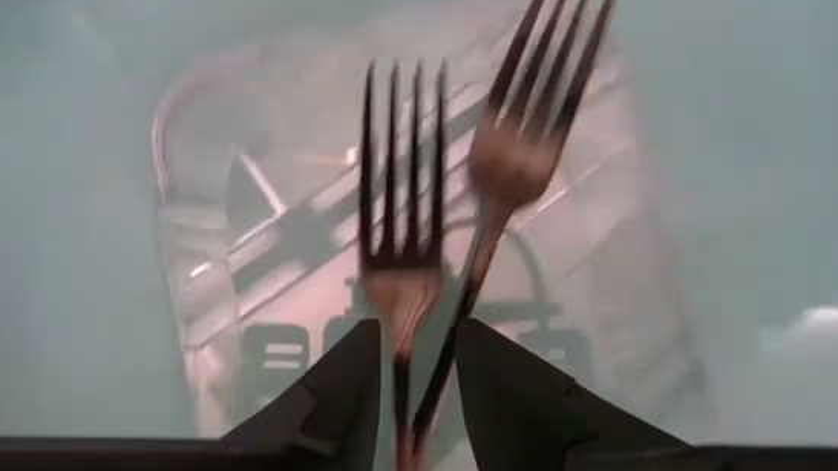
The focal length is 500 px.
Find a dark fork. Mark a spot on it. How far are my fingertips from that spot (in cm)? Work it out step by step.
Where the fingertips would meet: pixel (416, 338), depth ≈ 11.0 cm
Dark fork: pixel (402, 267), depth ≈ 14.0 cm
Ahead = object depth - fingertip depth = 14.0 - 11.0 = 3.0 cm
Right of the fingertips ≈ -0.1 cm
Down from the fingertips ≈ -1.5 cm
Straight-line distance = √(ahead² + right² + down²) = √(3.0² + (-0.1)² + (-1.5)²) = 3.4 cm
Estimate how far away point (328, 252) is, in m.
0.145
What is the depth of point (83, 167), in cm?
15.2
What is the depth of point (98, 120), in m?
0.153
